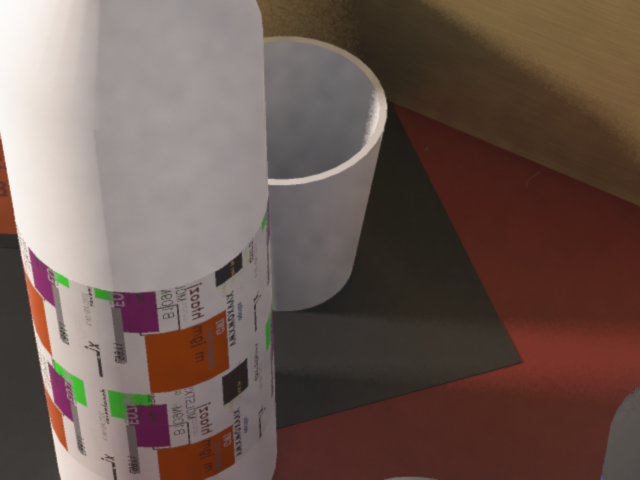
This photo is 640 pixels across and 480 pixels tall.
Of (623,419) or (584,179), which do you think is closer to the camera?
(623,419)

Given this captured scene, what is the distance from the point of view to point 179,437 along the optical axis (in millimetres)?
750

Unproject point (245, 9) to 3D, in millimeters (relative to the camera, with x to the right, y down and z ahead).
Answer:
(-23, -73, 648)

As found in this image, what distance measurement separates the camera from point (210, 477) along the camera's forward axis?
0.775 meters

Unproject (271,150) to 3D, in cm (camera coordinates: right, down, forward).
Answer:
(-2.1, -3.9, 89.1)

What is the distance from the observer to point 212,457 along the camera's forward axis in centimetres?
76.7

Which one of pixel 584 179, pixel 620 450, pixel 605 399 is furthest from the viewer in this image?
pixel 584 179

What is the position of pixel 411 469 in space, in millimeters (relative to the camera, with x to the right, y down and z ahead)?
(37, 92, 826)

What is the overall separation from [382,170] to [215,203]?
0.274m

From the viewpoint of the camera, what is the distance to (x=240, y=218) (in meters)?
0.685

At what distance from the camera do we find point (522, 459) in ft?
2.721

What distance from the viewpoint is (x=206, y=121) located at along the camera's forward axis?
63.7 centimetres

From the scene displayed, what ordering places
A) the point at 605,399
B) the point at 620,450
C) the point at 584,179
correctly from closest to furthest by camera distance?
1. the point at 620,450
2. the point at 605,399
3. the point at 584,179

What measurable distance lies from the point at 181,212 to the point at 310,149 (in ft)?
0.767

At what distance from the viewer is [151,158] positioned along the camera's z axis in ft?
2.093

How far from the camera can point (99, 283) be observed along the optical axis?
26.94 inches

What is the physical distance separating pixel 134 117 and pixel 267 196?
0.316ft

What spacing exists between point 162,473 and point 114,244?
13.0 cm

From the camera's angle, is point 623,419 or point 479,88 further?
point 479,88

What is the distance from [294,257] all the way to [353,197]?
0.122 ft

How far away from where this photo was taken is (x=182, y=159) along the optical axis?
0.643 meters

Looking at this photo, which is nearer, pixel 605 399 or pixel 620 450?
pixel 620 450

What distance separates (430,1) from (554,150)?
10.4 centimetres
